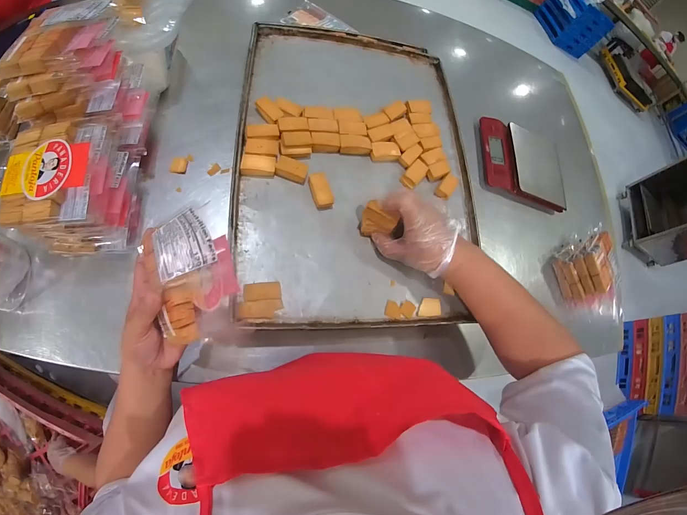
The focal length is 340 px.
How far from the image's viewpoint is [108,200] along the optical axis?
0.278 m

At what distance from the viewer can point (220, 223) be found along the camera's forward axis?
16.33 inches

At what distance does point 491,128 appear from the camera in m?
0.543

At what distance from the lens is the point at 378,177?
43.7cm

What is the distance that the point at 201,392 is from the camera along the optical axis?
0.800ft

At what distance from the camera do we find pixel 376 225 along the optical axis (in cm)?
38.1

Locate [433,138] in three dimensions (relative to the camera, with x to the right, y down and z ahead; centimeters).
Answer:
(13.0, -17.1, 45.1)

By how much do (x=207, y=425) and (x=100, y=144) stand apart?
280mm

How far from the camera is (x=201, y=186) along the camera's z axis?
1.337 ft

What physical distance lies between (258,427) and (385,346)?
24.4 centimetres

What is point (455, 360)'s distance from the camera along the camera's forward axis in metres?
0.450

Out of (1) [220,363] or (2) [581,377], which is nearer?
(2) [581,377]

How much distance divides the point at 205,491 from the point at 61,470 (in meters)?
0.773

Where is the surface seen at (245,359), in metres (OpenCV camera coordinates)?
(-0.114, 0.120, 0.371)

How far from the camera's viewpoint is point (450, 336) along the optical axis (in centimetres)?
45.8

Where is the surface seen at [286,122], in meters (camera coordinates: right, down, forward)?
(-0.068, -0.167, 0.388)

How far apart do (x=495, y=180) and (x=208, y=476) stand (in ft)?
1.840

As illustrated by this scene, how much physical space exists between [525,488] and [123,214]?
0.461m

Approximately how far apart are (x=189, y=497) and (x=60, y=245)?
311 millimetres
